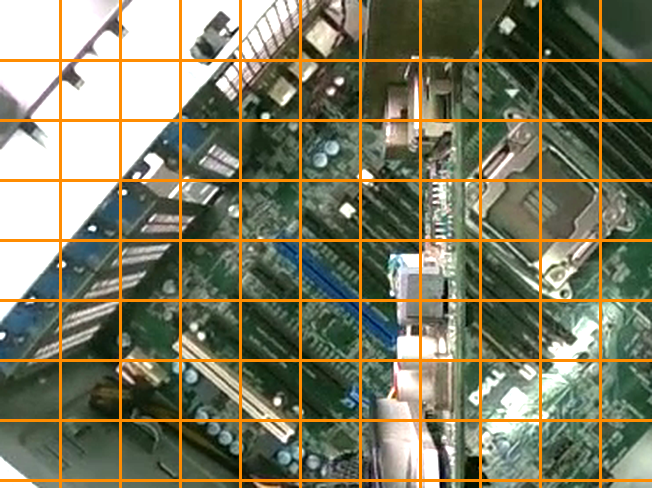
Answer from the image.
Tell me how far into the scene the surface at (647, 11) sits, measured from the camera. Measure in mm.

340 mm.

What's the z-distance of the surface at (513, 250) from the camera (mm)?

398 mm.

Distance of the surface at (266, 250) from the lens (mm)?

406 mm.

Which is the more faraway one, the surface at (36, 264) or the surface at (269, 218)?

The surface at (269, 218).

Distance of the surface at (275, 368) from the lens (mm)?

405 mm.

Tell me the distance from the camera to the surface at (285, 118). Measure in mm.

402 mm.

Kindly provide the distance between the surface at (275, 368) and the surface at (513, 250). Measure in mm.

156 mm.

